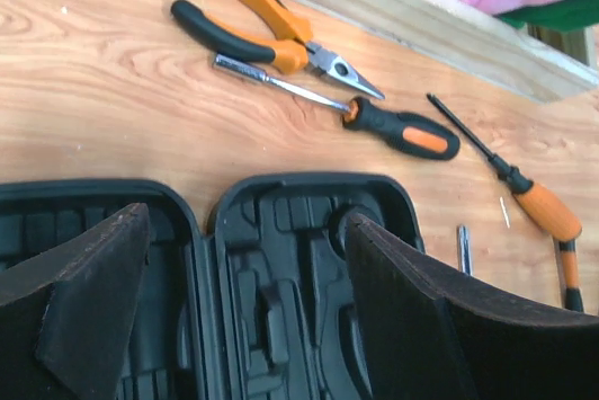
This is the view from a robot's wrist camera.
Input: If someone pokes the right side of the orange-handled screwdriver seen at [537, 201] from the camera's perspective, does it slide closer or farther with respect to the black-handled screwdriver seen at [410, 133]?
Output: closer
Input: To correct an aim that landed on the orange-handled screwdriver seen at [537, 201] when the black-handled screwdriver seen at [410, 133] was the target, which way in the image should it move, right or left?
Output: left
